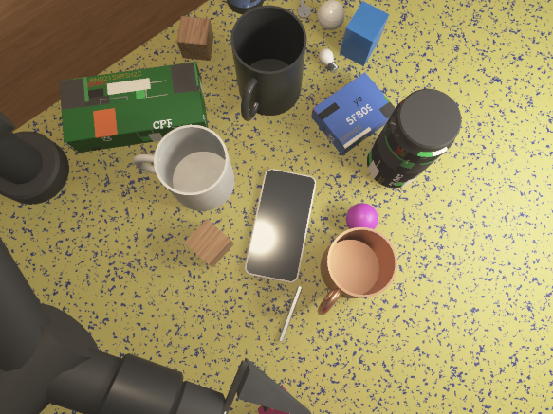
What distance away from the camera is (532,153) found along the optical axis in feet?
2.01

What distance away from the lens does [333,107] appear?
59.5 centimetres

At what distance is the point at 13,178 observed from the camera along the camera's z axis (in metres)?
0.54

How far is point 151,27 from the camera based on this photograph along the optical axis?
108.5 cm

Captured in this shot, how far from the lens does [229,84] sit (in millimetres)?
635

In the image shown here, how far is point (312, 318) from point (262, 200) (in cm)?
17.3

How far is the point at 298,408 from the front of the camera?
424 mm

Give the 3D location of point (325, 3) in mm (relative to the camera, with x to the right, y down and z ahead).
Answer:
(71, -292, 625)

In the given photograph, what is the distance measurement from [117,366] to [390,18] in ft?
1.98

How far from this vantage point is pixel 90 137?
1.875ft

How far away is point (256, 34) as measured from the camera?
0.58 metres

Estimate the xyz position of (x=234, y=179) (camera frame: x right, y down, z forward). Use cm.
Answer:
(-5.8, -3.8, 60.1)

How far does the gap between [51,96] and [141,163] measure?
65.3cm

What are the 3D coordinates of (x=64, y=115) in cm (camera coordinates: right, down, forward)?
(-28.2, -12.2, 57.9)

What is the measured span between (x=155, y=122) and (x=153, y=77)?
0.07 meters

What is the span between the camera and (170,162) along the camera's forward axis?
57.2cm
